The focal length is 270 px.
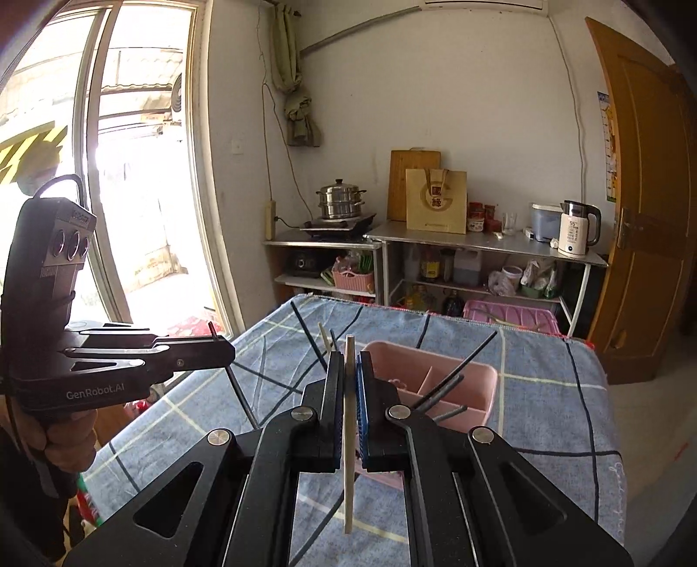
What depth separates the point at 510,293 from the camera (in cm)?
127.6

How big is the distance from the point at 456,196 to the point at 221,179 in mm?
1204

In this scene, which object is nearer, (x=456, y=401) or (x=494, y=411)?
(x=456, y=401)

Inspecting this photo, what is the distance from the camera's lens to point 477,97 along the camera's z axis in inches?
42.78

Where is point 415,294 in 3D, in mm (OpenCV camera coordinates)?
(429, 10, 1628)

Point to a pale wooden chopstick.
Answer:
(349, 441)

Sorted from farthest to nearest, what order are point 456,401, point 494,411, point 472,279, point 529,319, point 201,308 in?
point 201,308 → point 472,279 → point 529,319 → point 494,411 → point 456,401

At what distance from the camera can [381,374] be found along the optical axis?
0.313 meters

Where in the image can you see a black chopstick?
(238, 388)

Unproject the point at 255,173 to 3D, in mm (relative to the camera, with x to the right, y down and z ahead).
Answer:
(-526, -688, 1382)

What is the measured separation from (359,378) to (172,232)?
13.342 feet

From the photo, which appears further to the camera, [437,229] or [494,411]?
[437,229]

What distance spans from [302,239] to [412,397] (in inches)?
52.56

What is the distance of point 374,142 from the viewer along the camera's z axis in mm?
1488

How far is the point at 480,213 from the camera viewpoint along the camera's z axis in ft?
4.306

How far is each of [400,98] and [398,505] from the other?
1788 millimetres

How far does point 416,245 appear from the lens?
1.494 metres

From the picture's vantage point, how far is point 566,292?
43.90 inches

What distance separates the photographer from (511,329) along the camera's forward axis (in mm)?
498
